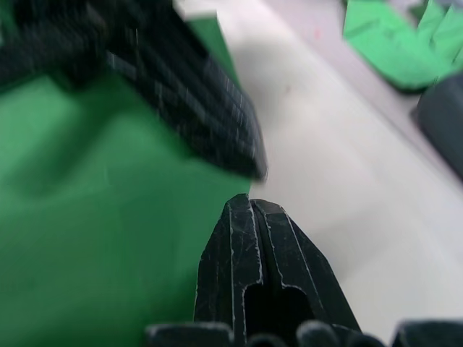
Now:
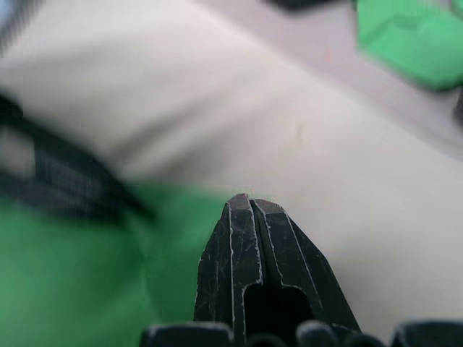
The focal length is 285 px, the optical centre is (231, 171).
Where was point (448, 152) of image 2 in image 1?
[403, 143]
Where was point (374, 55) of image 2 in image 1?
[356, 47]
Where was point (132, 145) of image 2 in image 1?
hidden
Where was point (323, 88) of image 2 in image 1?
[311, 62]
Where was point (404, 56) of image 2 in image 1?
[379, 55]
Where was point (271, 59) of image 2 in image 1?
[267, 21]
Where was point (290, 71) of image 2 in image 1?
[283, 38]
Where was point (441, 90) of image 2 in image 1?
[404, 92]
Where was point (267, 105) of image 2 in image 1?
[260, 60]
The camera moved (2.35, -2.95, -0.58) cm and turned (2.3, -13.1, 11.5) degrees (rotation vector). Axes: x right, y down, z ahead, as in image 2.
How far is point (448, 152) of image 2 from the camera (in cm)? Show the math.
Match in image 1: (403, 143)
Lens distortion: small
Corrected for the turn = (403, 143) rotated by (-2.3, 13.1, -11.5) degrees = (496, 103)
Disparity in y = 103 − 152 = -49 px
Pixels from centre = 103 − 171 = -68 px
Depth = (focal length × move down − pixels from centre × move ahead) / disparity = (285 × (-2.95) − (-68) × (-0.58)) / (-49) = (-840.75 − 39.44) / (-49) = -880.19 / (-49) = 18.0 cm
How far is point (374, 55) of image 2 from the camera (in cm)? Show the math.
Match in image 1: (356, 47)
Lens distortion: small
Corrected for the turn = (356, 47) rotated by (-2.3, 13.1, -11.5) degrees = (409, 14)
Disparity in y = 14 − 55 = -41 px
Pixels from centre = 14 − 171 = -157 px
Depth = (focal length × move down − pixels from centre × move ahead) / disparity = (285 × (-2.95) − (-157) × (-0.58)) / (-41) = (-840.75 − 91.06) / (-41) = -931.81 / (-41) = 22.7 cm
